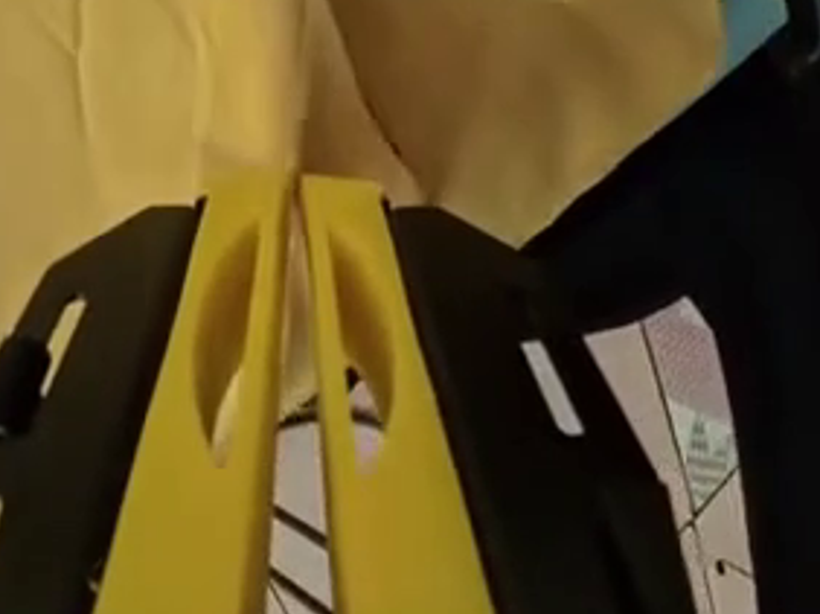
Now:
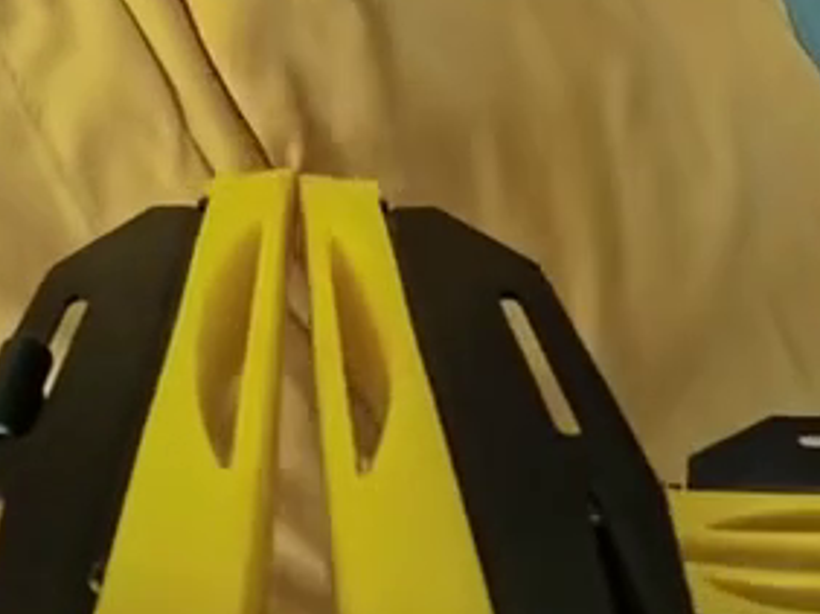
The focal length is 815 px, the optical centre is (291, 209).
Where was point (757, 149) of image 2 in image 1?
out of view
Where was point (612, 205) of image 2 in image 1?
out of view
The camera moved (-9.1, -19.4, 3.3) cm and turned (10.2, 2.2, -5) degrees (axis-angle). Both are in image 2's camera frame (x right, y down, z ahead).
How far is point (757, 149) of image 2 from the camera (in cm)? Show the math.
Same point in image 1: out of view, so can't triangulate
Depth ~ 30.4 cm
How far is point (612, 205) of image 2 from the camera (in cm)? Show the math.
Same point in image 1: out of view, so can't triangulate
Depth ~ 25.0 cm
